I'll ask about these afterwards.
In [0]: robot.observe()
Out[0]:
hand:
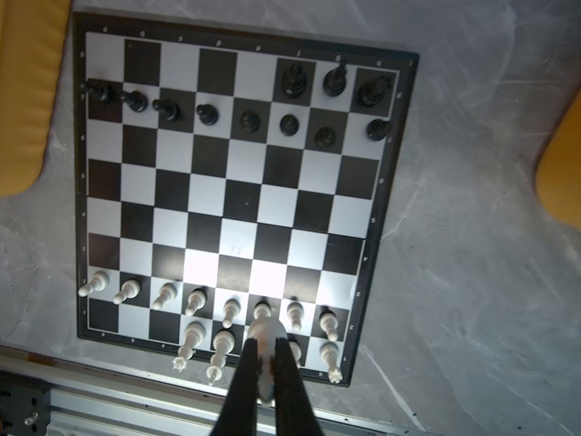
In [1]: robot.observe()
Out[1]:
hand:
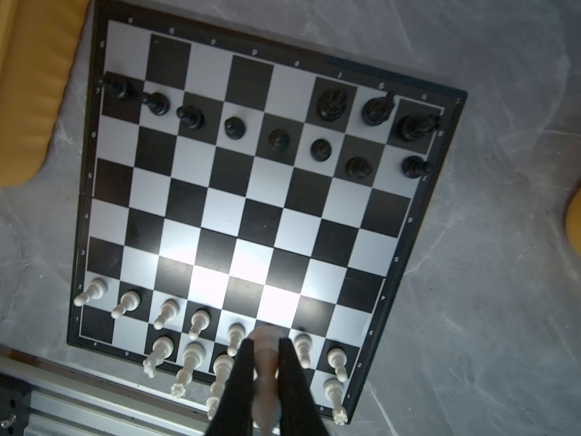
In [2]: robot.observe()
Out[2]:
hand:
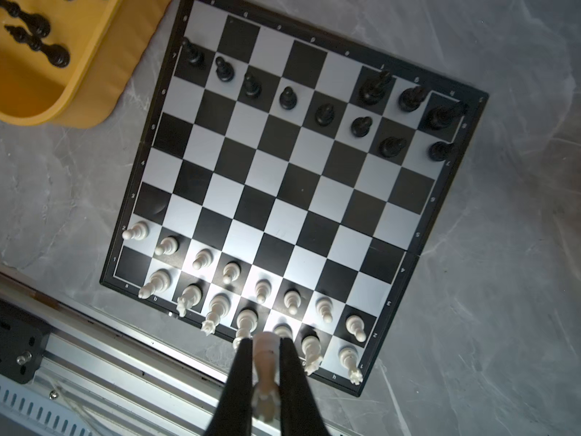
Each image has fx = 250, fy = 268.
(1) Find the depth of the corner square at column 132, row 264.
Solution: 9.7 inches
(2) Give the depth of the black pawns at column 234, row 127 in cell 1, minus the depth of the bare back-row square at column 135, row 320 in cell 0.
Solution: -2.3 inches
